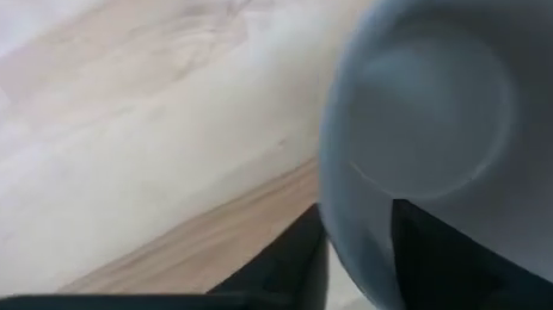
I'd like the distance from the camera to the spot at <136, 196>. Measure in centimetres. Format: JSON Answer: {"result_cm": 18.2}
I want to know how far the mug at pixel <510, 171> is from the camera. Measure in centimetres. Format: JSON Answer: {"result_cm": 14.2}
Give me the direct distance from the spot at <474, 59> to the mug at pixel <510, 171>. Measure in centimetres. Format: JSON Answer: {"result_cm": 4.6}
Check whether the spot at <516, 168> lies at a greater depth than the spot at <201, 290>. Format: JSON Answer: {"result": false}
